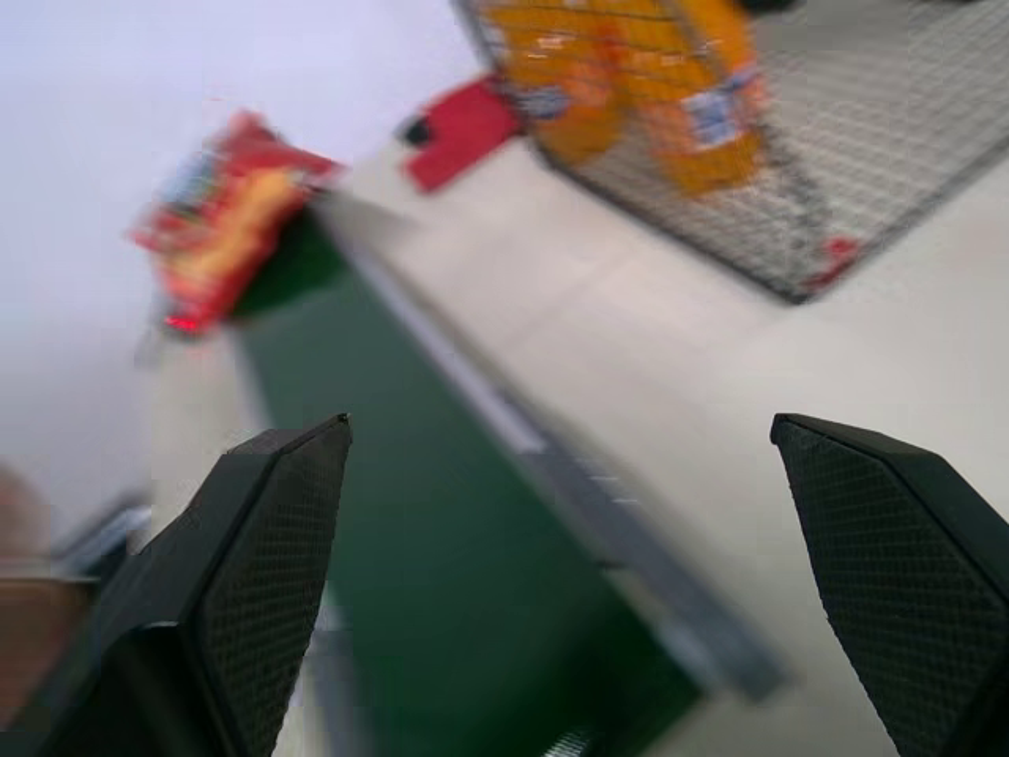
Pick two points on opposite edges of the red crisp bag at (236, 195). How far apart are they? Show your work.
True size ≈ 14.0 cm
Edge pixels: (166, 290), (279, 140)
Size in pixels = sqrt((279 - 166)^2 + (290 - 140)^2) = 188 px
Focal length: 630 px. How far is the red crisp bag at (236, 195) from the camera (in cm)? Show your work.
Distance from the camera = focal length * true size / size in pixels = 630 * 14.0 / 188 = 46.9 cm
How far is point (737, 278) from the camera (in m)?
0.301
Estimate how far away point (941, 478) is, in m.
0.071
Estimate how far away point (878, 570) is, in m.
0.075
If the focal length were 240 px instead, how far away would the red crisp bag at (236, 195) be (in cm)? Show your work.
Distance from the camera = focal length * true size / size in pixels = 240 * 14.0 / 188 = 17.9 cm
